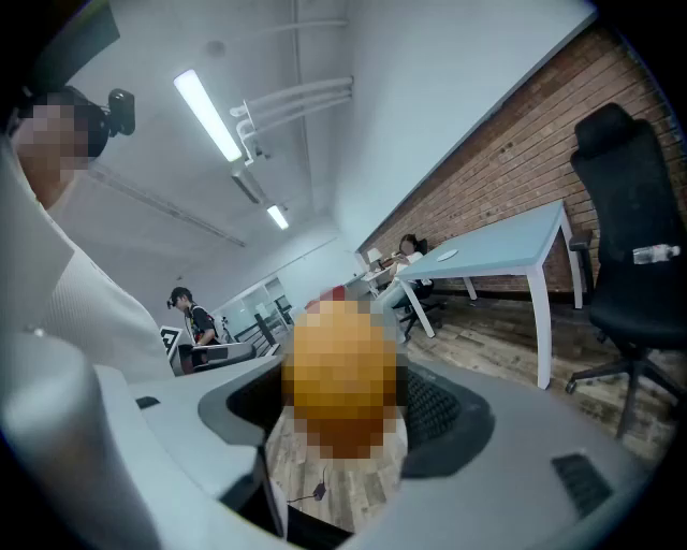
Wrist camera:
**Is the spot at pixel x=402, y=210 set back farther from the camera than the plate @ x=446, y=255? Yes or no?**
Yes

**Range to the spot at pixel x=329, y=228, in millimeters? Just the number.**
4829

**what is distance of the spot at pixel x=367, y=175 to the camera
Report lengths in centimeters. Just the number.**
207.7

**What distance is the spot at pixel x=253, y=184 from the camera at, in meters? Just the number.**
1.964

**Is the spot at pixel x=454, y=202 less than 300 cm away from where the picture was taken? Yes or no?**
Yes

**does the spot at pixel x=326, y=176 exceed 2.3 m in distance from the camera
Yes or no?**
Yes

